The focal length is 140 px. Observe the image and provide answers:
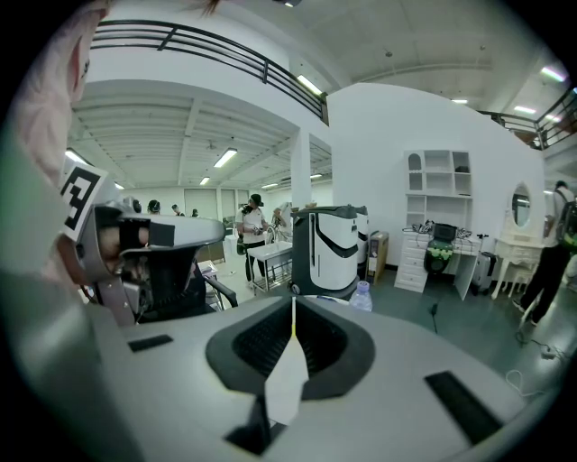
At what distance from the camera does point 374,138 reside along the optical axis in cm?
183.7

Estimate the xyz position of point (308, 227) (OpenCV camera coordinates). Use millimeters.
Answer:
(144, -11, 1373)

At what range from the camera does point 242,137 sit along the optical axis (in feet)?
7.57

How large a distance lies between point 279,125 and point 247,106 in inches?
24.13

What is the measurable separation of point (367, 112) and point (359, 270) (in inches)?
106.96

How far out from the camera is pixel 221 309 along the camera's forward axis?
1308mm

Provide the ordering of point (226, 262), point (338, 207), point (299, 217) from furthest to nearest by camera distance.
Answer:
point (226, 262)
point (299, 217)
point (338, 207)

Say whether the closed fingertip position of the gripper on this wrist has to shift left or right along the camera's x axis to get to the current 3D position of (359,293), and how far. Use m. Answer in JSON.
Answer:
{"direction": "right", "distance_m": 0.179}

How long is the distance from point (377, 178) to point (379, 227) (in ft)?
2.69

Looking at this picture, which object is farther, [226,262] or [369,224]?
[226,262]

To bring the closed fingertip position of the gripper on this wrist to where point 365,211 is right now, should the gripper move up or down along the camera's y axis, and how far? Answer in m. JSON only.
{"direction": "up", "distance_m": 0.312}

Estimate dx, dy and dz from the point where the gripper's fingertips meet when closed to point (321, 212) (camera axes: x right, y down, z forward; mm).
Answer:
(262, -210, 1164)

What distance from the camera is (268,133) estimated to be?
7.505 feet

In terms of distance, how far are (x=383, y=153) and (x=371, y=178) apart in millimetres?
449

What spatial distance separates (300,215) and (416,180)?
1.69 m

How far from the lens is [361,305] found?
30.6 centimetres

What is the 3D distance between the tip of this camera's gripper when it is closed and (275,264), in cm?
170.5

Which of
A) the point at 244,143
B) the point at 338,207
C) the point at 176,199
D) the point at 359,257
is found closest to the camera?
the point at 338,207

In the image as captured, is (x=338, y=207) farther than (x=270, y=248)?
No

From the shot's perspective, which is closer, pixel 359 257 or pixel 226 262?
pixel 359 257

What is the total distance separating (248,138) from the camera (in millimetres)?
2378

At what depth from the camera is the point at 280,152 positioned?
9.199ft

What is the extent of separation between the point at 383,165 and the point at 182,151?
11.997 feet

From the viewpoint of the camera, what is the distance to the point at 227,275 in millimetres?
2477

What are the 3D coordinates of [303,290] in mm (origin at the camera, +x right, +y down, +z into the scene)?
(101, 708, 1487)

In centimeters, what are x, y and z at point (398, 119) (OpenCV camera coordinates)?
(167.1, -175.5, 148.0)

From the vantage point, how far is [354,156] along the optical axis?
2.15 meters
